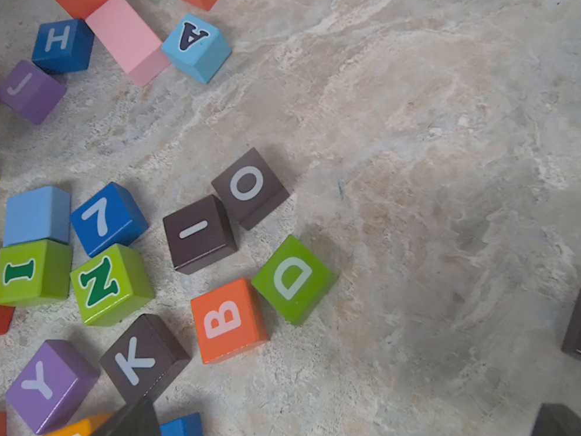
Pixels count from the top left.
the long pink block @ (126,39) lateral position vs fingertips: 14.5cm to the left
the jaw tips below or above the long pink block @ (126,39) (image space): below
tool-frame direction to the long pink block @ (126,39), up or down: up
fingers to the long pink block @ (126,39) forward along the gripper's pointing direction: 21.2cm
